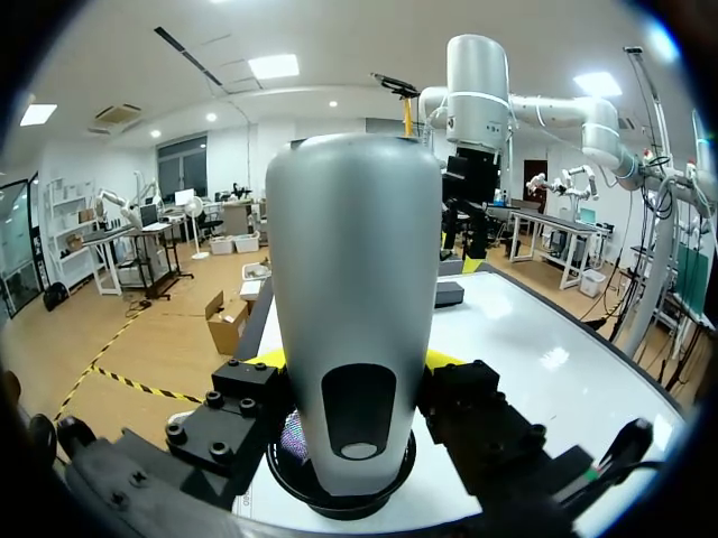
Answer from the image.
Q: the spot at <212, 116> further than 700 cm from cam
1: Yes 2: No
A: 2
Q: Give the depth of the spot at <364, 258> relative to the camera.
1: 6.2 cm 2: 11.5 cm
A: 1
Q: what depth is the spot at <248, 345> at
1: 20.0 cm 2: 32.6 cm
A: 2
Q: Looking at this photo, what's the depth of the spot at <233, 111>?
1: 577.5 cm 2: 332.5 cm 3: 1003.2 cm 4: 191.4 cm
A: 2
